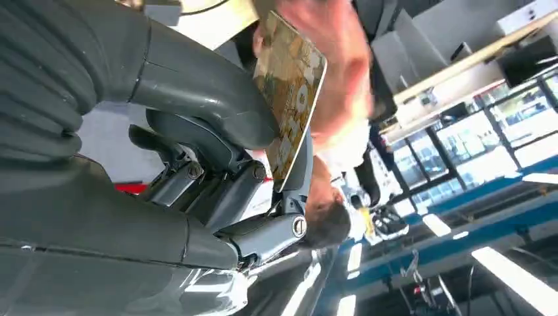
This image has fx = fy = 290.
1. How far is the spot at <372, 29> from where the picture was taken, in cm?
Close to 117.4 cm.
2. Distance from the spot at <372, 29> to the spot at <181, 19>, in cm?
About 89.2 cm apart.
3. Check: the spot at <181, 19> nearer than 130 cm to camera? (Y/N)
Y
